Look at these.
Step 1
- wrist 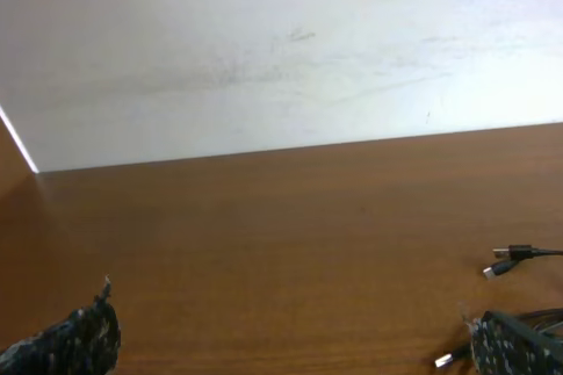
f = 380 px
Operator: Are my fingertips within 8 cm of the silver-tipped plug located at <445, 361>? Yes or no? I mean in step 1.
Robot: no
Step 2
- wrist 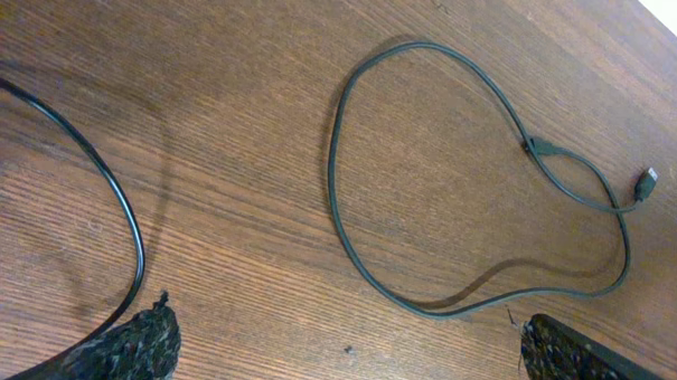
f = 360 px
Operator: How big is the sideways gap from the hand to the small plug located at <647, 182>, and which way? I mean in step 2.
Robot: right: 29.3 cm
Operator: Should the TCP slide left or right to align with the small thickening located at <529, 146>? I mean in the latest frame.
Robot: right
